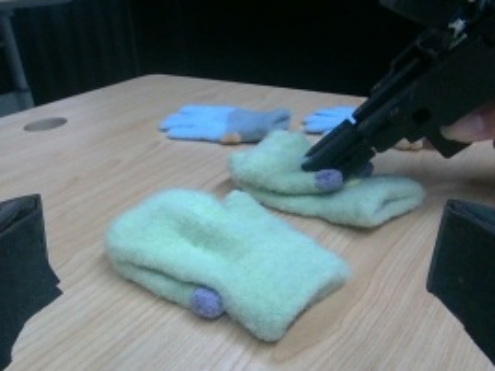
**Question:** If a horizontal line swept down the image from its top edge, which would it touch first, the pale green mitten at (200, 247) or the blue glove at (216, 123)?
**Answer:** The blue glove

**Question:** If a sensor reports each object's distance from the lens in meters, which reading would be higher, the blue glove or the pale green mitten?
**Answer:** The blue glove

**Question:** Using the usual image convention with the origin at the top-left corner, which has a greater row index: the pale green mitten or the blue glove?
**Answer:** The pale green mitten

